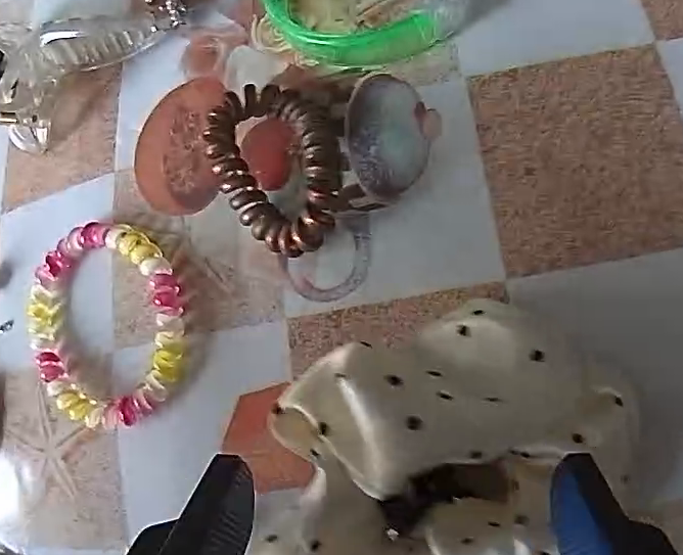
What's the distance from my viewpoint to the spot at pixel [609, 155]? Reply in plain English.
The camera is 0.165 m from the spot at pixel [609, 155].
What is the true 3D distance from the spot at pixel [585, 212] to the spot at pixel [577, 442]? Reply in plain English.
0.066 m
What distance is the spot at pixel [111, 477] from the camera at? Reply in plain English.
Approximately 0.190 m.
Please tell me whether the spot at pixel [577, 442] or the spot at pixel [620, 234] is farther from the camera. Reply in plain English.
I think the spot at pixel [620, 234].
